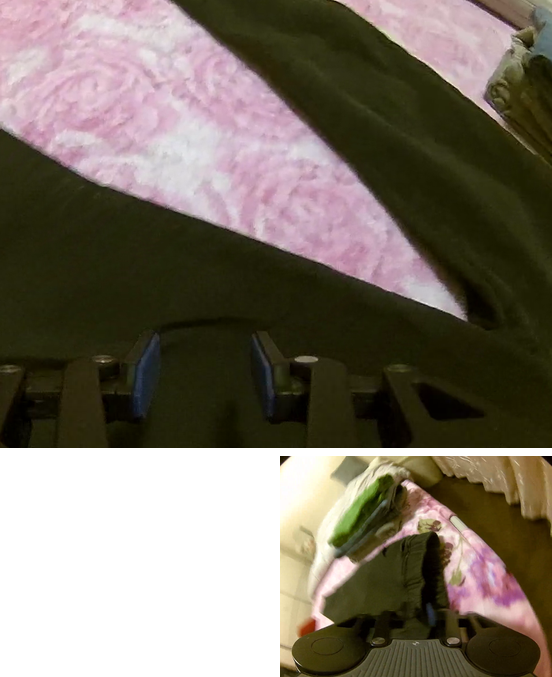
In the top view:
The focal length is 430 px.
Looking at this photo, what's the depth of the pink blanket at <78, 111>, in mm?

276 mm

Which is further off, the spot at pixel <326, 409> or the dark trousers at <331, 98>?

The dark trousers at <331, 98>

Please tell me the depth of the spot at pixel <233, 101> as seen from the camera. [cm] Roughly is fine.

33 cm

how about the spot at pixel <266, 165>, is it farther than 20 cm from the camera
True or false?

True

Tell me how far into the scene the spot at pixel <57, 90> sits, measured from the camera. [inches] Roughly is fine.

11 in

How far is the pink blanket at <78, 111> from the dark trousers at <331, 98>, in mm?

205 mm

